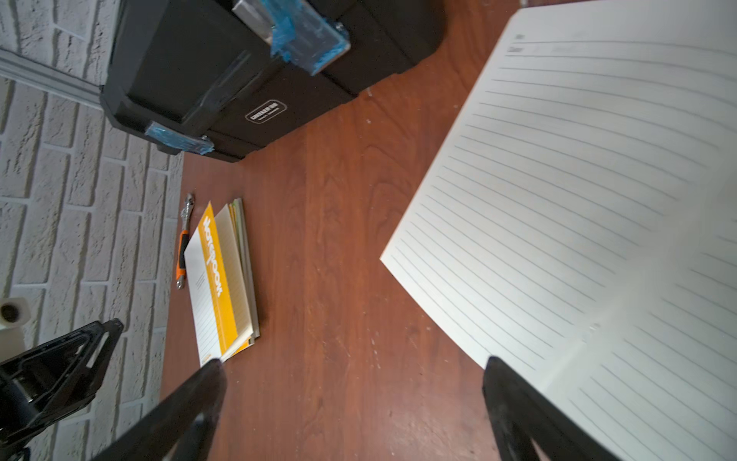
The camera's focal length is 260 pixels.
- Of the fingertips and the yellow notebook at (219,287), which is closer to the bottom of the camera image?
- the fingertips
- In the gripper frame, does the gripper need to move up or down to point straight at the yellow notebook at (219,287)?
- down
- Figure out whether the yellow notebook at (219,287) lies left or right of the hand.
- left
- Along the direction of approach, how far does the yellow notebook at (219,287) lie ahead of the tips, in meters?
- roughly 0.239 m
